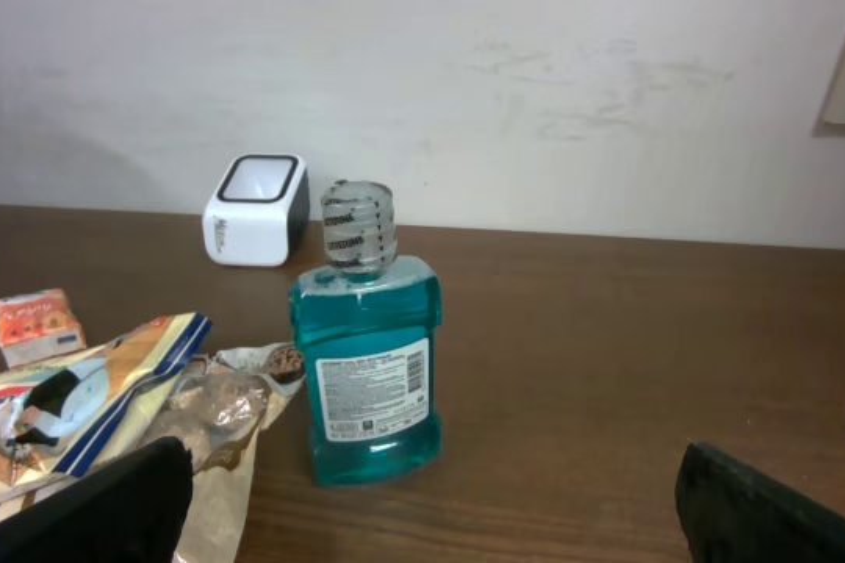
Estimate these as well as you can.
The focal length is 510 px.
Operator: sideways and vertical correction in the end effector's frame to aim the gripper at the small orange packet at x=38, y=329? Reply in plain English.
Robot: The sideways and vertical offset from the gripper's axis to the small orange packet at x=38, y=329 is 30.0 cm left and 12.0 cm down.
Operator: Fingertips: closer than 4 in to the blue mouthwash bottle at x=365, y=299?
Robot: no
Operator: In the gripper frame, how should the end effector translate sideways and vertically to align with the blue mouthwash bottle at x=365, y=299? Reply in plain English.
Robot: In the tool frame, pointing the fingers straight at the blue mouthwash bottle at x=365, y=299 calls for a shift of 3.2 cm left and 3.5 cm down.
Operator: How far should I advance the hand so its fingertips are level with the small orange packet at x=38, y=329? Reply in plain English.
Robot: The small orange packet at x=38, y=329 lies ahead of the gripper tips, along the gripper axis, by 25.8 cm.
